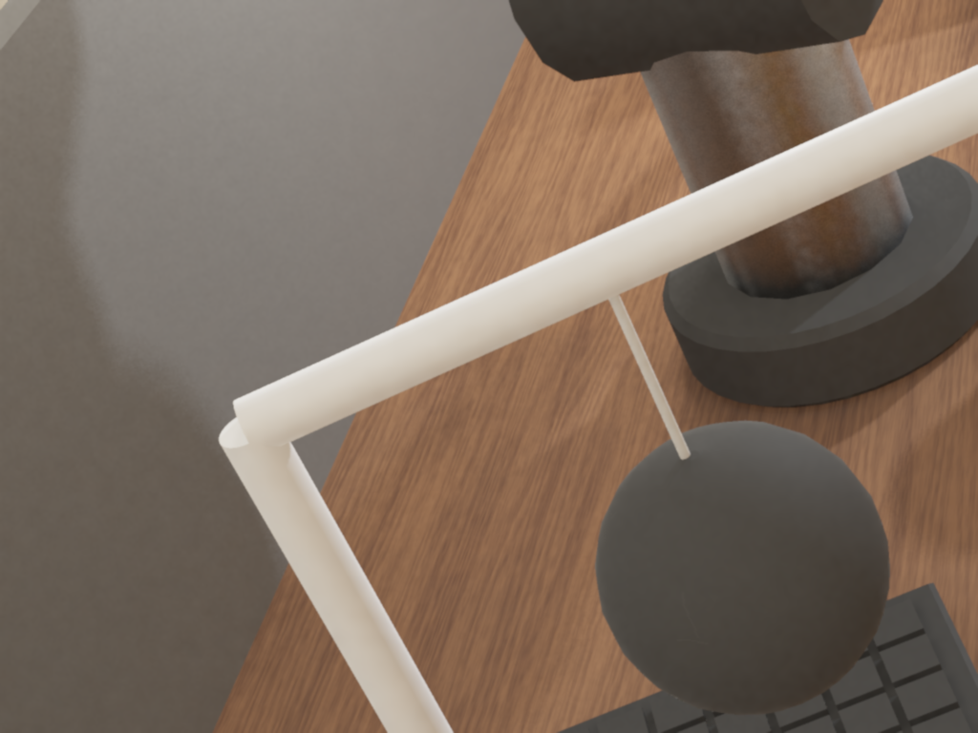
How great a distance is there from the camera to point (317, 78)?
1.04 m

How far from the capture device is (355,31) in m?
1.09

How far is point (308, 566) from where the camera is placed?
0.42 meters

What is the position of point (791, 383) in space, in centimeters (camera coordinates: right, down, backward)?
(11.6, 0.6, -87.4)

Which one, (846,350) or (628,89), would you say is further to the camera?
(628,89)

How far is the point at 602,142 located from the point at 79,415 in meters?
0.40

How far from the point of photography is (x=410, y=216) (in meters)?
1.10

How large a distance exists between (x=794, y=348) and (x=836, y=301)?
0.03 meters

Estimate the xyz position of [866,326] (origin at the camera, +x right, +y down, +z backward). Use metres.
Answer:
(0.142, -0.015, -0.856)

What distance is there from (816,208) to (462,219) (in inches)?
11.89

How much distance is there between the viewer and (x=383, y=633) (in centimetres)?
43.2

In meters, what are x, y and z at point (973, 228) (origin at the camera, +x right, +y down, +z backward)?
(0.187, -0.053, -0.877)

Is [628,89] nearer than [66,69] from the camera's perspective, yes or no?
No

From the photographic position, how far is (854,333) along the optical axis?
85.6 cm

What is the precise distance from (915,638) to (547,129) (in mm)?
505

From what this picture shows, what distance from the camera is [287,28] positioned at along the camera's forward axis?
3.365 feet

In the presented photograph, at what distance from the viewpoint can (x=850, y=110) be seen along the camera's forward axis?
0.85 meters

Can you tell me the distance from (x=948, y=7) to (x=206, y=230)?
401mm

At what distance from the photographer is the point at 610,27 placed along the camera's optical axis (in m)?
0.82

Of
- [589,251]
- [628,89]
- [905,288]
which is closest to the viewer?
[589,251]

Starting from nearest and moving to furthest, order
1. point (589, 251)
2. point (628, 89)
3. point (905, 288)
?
point (589, 251) → point (905, 288) → point (628, 89)

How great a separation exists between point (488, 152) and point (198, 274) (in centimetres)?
29.7
